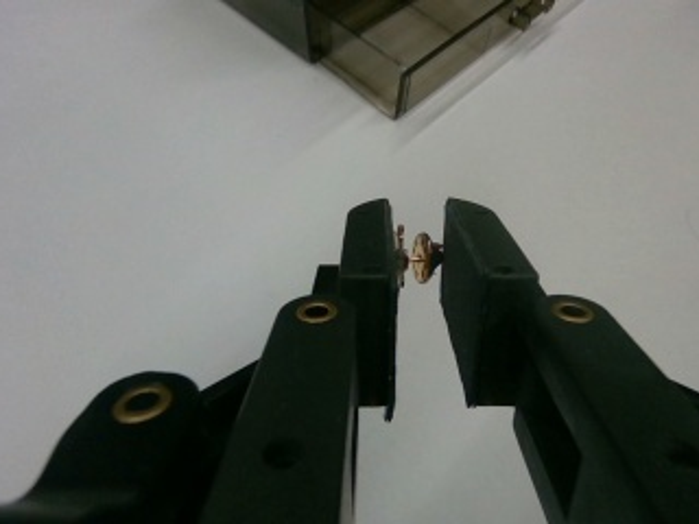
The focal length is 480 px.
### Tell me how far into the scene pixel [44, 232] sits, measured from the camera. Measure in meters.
0.23 m

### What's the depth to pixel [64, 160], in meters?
0.25 m

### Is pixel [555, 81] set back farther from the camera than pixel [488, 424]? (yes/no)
Yes

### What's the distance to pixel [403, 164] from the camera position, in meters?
0.24 m

